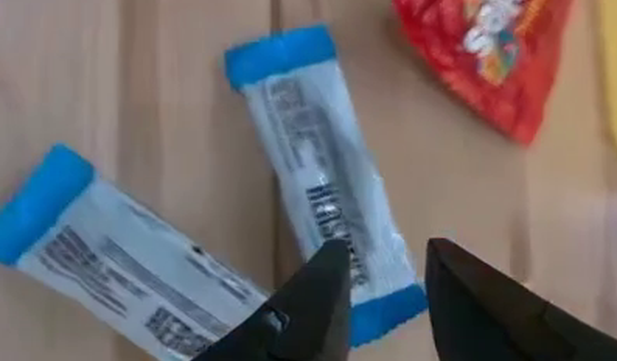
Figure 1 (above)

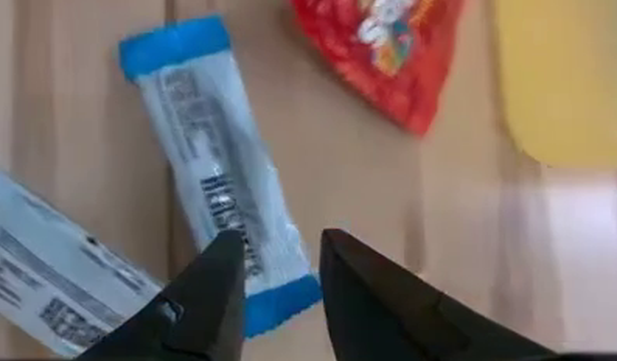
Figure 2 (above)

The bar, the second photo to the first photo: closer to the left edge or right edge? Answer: right edge
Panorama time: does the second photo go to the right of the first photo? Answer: yes
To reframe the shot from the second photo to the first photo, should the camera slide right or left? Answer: left
